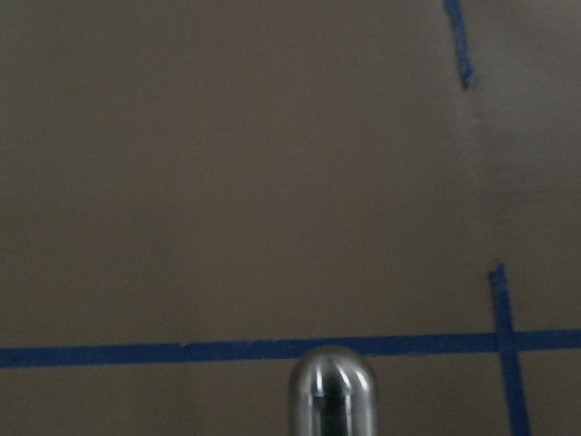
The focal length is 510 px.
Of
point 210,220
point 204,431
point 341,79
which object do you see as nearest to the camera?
point 204,431

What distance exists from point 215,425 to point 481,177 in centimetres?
19.3

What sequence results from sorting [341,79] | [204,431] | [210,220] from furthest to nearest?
[341,79] → [210,220] → [204,431]

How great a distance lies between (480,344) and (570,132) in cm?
13.4

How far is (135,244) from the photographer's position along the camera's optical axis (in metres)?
0.27

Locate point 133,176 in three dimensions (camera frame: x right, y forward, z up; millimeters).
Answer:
(-87, 283, 23)

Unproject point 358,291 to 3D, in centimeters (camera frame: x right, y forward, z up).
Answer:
(3.6, 27.0, -3.9)

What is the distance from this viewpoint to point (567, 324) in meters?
0.27

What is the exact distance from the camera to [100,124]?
11.41 inches

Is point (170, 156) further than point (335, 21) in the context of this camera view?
No

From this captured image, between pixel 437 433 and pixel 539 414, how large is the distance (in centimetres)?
5.3

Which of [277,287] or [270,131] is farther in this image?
[270,131]

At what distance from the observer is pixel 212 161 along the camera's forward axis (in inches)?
11.24

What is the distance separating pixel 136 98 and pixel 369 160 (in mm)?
138

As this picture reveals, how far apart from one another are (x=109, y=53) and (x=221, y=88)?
0.228 feet

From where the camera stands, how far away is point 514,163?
0.941 ft

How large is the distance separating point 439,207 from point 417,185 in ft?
0.06

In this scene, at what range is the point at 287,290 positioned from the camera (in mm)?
269

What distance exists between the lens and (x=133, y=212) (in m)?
0.28

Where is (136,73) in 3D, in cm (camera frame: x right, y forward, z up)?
(-8.9, 29.7, 8.4)

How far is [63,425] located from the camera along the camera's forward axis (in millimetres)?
253

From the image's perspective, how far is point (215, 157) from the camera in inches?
11.26

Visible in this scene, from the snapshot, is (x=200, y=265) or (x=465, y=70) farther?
(x=465, y=70)
